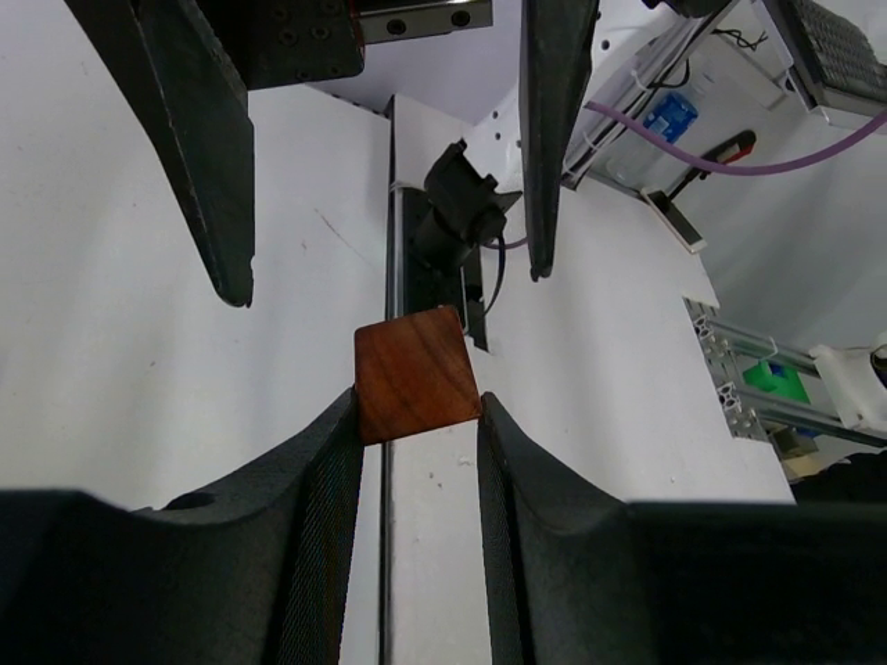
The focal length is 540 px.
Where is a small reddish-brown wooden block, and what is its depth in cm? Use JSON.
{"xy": [413, 384], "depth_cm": 13.3}
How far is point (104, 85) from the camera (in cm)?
54.7
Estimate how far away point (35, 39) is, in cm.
53.7
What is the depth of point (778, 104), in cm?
87.5
